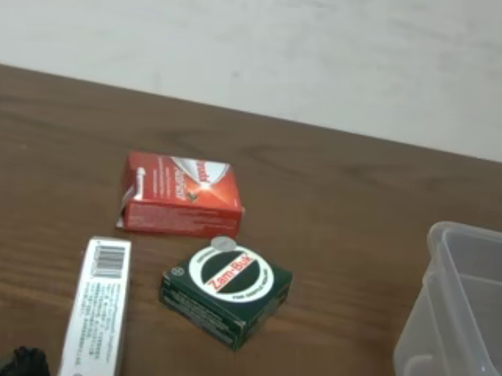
what is distance of the dark green box at pixel (225, 289) to the camera
(in m) Just the number. -> 0.319
Between the dark green box at pixel (225, 289) and the white Panadol box at pixel (91, 353), what's the distance (m)? Just the number. -> 0.106
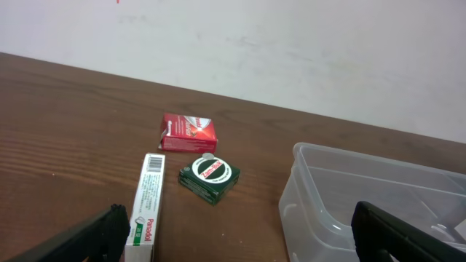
what is distance of the dark green box at pixel (209, 177) to the camera
(in m) Just the number. -> 0.319
Between the white Panadol box at pixel (146, 207) and the dark green box at pixel (209, 177), what's the distance (m)? Just the number. -> 0.106
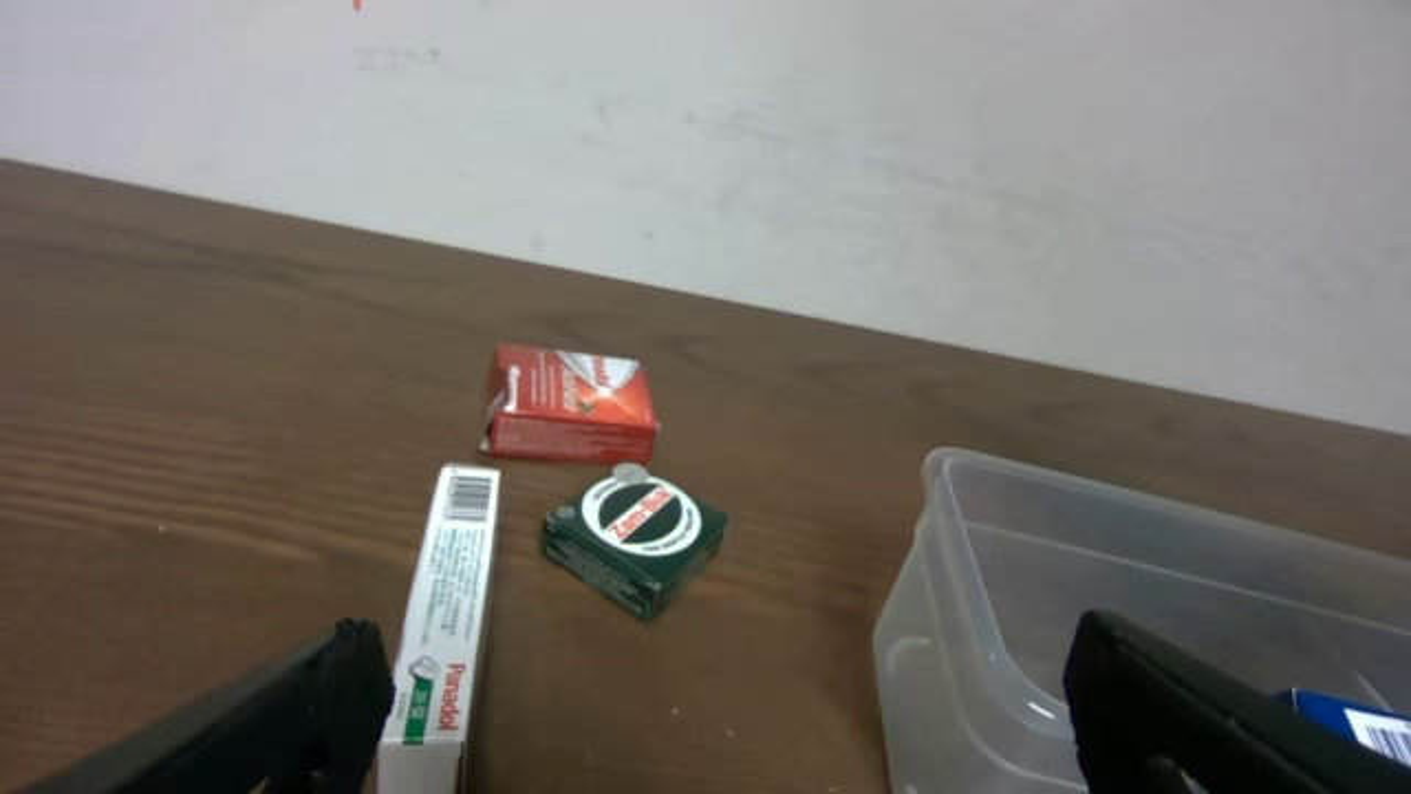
what is distance of the red box at pixel (569, 400) to the camera
(in m) Just the number. -> 0.385
Between the dark green box at pixel (633, 537) and the white Panadol box at pixel (444, 627), what's the distance (m)? Just the number. -> 0.106
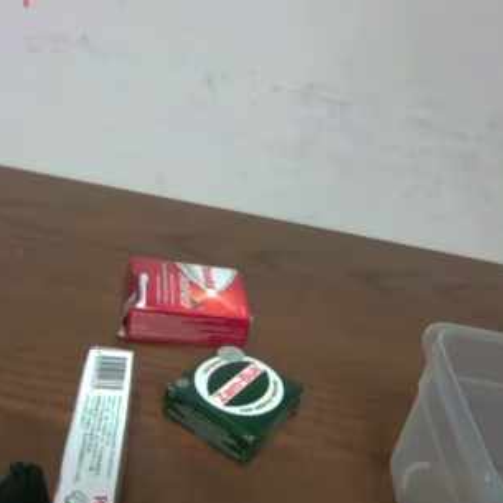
what is distance of the dark green box at pixel (233, 401) to the camera
(in m) Just the number. -> 0.319
Between the red box at pixel (185, 297) and the dark green box at pixel (233, 401), what's the distance (m)? Just the number. -> 0.101
